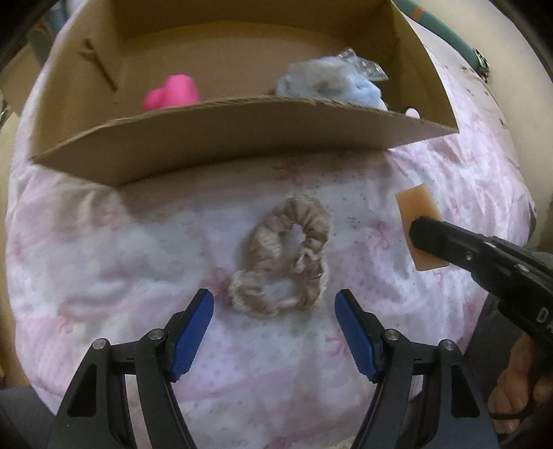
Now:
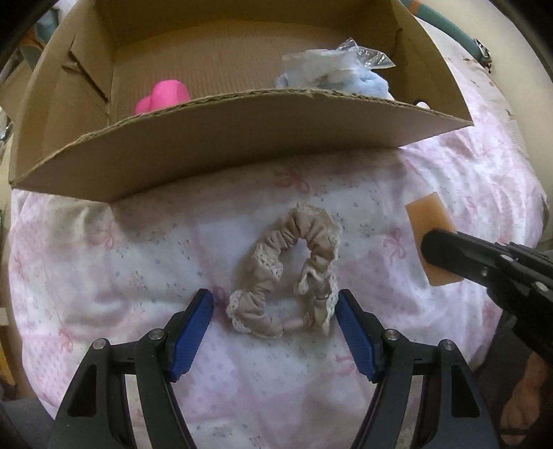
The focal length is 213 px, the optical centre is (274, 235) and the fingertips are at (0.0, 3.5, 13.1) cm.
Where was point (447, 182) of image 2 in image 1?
[431, 183]
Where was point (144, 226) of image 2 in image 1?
[150, 209]
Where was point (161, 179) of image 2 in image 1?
[170, 166]
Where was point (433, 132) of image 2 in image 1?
[422, 137]
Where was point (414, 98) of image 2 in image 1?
[406, 105]
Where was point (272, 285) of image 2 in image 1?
[271, 264]
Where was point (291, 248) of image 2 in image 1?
[287, 232]
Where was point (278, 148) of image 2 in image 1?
[278, 145]
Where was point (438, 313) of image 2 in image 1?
[419, 302]
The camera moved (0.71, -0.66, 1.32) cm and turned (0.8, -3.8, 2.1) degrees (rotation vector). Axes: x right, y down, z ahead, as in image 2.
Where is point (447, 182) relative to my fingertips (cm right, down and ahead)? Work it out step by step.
In image 1: (431, 183)
Lens distortion: too large to triangulate
Depth ≈ 15.7 cm
Right of the camera ≈ 17.4 cm
Down from the camera ≈ -5.3 cm
From the fingertips = (right, down, depth) - fingertips = (17.4, -5.3, 15.7) - (0.0, 3.5, 13.1) = (17.4, -8.8, 2.6) cm
Would closing now pinch that exact spot? no
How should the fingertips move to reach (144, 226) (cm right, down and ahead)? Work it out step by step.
In image 1: (150, 209)
Lens distortion: large, but it has little effect on this depth
Without the rotation = (150, 209) rotated by (-0.8, 3.8, -2.1) degrees = (168, 217)
Disparity in x = 168 - 144 = 24 px
Pixels from centre = 168 - 274 = -106 px
Depth = (focal length × move right - pixels from centre × move ahead) / disparity = (213 × 0.71 - (-106) × 1.32) / 24 = (151.23 - (-139.92)) / 24 = 291.15 / 24 = 12.1 cm
Right of the camera ≈ -8.5 cm
Down from the camera ≈ -0.6 cm
From the fingertips = (right, down, depth) - fingertips = (-8.5, -0.6, 12.1) - (0.0, 3.5, 13.1) = (-8.5, -4.1, -1.0) cm
Would closing now pinch that exact spot? no
